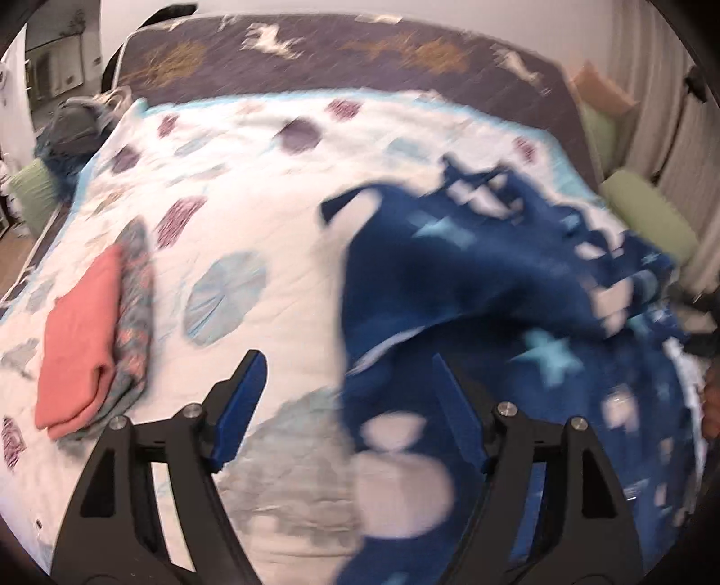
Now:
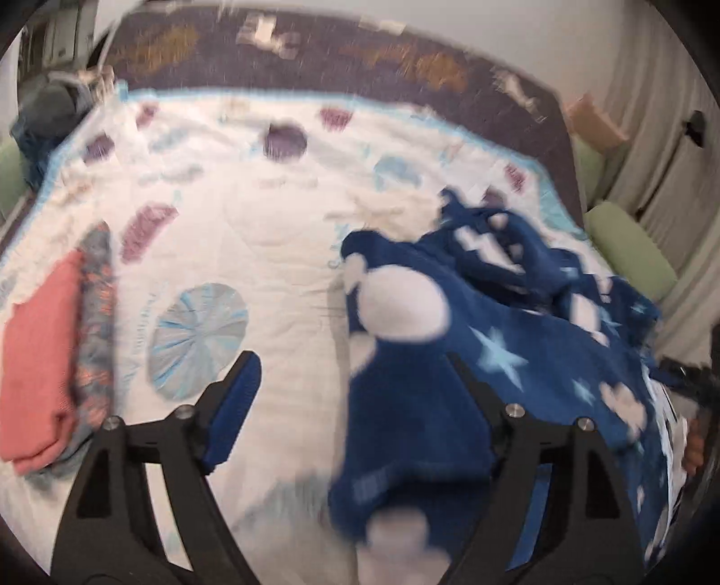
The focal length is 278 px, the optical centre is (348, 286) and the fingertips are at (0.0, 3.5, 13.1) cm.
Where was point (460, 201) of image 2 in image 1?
[460, 166]
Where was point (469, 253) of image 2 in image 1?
[462, 206]
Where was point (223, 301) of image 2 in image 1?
[247, 264]
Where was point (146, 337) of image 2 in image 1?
[181, 302]
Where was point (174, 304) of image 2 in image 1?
[205, 273]
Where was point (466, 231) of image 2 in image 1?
[459, 186]
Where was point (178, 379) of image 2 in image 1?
[210, 327]
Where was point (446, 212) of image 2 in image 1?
[445, 176]
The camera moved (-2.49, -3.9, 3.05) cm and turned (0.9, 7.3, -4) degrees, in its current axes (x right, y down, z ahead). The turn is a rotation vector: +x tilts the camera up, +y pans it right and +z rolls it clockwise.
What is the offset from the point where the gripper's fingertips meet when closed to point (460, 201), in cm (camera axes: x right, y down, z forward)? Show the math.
Match in image 1: (460, 166)
Lens distortion: too large to triangulate
Estimated depth ≈ 29.1 cm
Right of the camera ≈ 12.9 cm
Down from the camera ≈ -9.8 cm
Offset = (right, down, depth) − fingertips = (12.9, -9.8, 29.1) − (0.0, 3.5, 13.1) = (12.9, -13.3, 16.0) cm
Between the fingers? no
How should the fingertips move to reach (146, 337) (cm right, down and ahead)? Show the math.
Match in image 1: (181, 302)
Lens distortion: too large to triangulate
Estimated depth ≈ 20.3 cm
Right of the camera ≈ -18.7 cm
Down from the camera ≈ 4.7 cm
Offset = (right, down, depth) − fingertips = (-18.7, 4.7, 20.3) − (0.0, 3.5, 13.1) = (-18.7, 1.2, 7.2) cm
Between the fingers? no
